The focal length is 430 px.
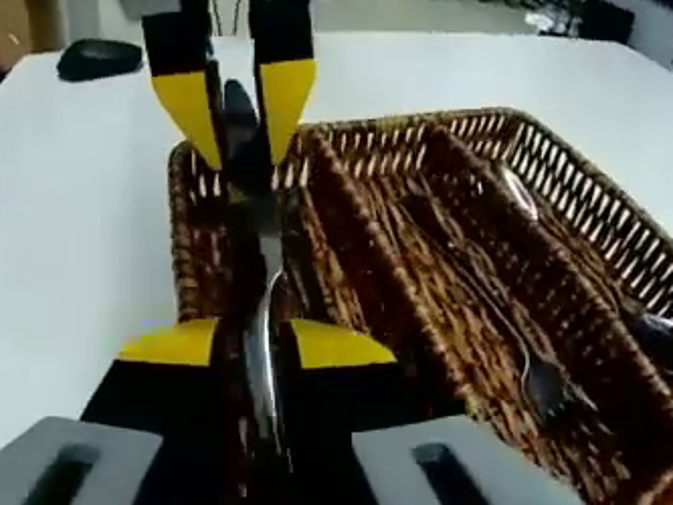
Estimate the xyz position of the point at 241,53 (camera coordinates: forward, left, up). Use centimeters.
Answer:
(46.0, 10.9, 23.5)

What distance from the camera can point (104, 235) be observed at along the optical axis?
0.755ft

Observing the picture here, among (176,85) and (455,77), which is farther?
(455,77)

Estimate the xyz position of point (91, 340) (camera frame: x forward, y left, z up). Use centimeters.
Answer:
(18.0, 11.3, -4.9)

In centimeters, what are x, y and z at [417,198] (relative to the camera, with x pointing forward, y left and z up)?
(27.9, -5.4, 3.3)

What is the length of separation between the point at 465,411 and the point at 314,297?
0.10m

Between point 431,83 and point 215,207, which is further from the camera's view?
point 431,83

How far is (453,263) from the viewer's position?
0.792ft

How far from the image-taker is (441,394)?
0.15 m

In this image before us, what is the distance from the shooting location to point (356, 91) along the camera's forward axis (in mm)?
405

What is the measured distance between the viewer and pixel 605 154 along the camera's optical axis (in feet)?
1.19

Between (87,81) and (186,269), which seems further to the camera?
(87,81)

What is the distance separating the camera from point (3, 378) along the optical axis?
15.2 cm

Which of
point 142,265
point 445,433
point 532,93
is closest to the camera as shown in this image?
point 445,433

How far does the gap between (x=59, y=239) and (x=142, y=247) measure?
0.06 m

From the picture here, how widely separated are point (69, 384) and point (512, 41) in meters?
0.74

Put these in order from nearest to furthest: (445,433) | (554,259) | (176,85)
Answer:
(445,433), (176,85), (554,259)

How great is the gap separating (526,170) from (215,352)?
27.7 centimetres

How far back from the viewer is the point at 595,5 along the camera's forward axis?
10.237ft

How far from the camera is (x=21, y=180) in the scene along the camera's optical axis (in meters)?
0.25

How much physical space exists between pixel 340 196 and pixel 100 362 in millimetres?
145

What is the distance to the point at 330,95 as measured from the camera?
395mm

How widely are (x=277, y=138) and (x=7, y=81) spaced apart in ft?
1.44
